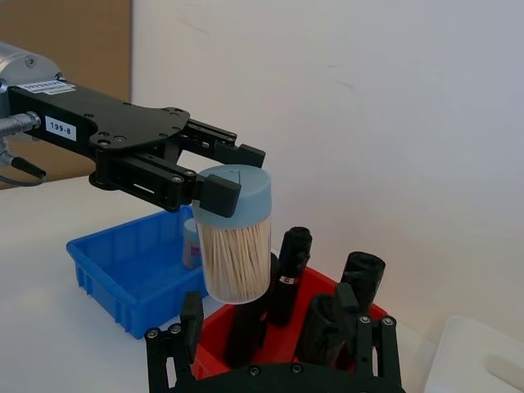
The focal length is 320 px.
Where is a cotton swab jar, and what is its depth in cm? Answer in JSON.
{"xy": [235, 243], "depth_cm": 18.8}
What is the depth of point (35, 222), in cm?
61.7
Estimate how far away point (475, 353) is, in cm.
40.6
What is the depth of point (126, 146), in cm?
16.3
